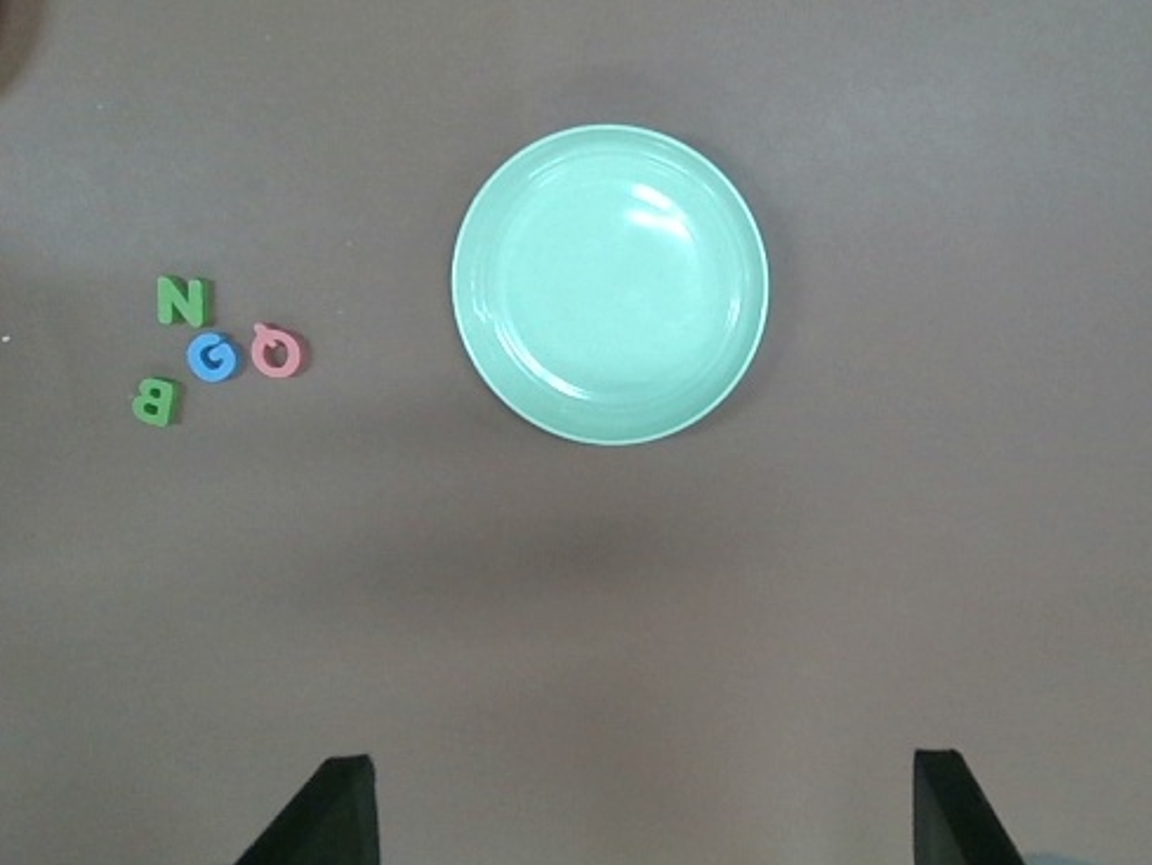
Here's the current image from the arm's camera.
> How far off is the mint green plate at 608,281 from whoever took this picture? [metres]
0.591 m
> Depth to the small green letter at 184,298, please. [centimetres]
59.3 cm
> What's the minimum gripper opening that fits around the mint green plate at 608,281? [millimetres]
197 mm
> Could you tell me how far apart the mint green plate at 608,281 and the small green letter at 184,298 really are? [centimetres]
27.9 cm
